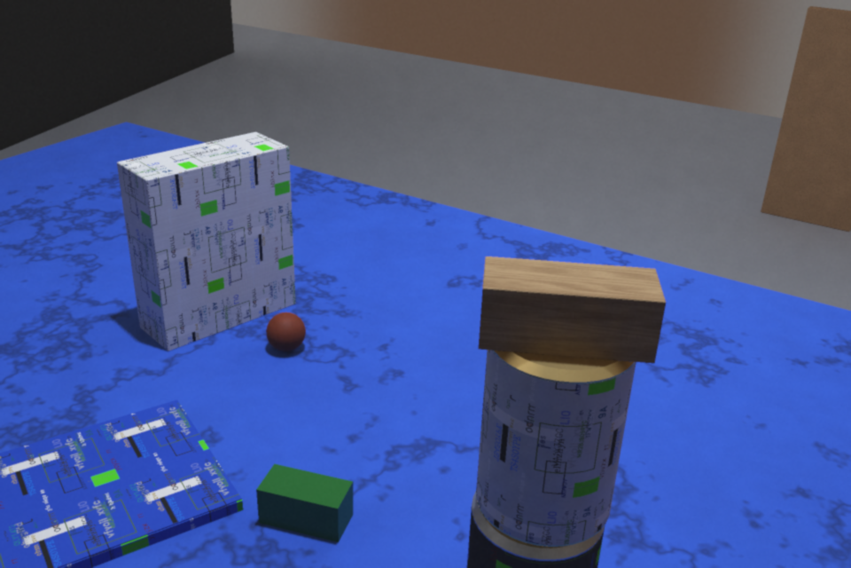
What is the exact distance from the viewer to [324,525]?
2.098 ft

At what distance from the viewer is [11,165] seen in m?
1.317

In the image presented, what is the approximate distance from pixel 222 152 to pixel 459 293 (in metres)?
0.316

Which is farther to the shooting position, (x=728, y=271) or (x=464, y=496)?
(x=728, y=271)

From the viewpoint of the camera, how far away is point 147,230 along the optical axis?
81.4 centimetres

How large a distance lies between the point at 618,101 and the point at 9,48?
10.235 ft

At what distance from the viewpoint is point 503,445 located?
0.428m

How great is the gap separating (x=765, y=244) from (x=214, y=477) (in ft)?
9.506

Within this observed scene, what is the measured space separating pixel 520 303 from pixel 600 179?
135.75 inches

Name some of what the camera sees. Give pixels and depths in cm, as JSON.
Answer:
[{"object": "can", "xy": [550, 444], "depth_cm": 41.2}]

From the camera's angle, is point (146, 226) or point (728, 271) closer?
point (146, 226)

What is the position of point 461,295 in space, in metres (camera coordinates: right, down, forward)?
(0.042, 0.014, 0.993)

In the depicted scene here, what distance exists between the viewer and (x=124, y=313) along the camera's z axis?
0.932 meters

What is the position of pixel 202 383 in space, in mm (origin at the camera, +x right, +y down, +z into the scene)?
(-213, 95, 820)

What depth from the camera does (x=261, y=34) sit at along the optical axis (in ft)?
20.116

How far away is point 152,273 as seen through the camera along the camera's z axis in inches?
32.99

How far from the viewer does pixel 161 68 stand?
191.67 inches

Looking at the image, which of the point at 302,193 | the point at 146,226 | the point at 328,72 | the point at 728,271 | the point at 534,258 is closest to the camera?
the point at 146,226
